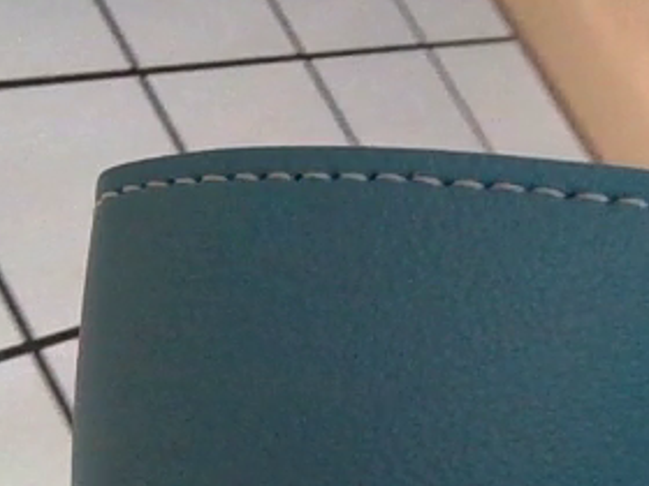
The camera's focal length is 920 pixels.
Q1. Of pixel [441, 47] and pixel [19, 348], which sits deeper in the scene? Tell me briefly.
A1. Looks like pixel [441, 47].

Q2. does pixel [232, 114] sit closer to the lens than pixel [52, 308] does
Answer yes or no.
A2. no

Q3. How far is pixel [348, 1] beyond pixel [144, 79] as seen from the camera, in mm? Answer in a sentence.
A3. Depth difference is 119 millimeters.

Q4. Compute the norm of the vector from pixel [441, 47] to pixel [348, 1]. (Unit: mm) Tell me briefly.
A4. Straight line: 67 millimeters.

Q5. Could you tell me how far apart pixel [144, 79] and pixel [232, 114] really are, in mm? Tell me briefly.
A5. Looks like 41 millimeters.

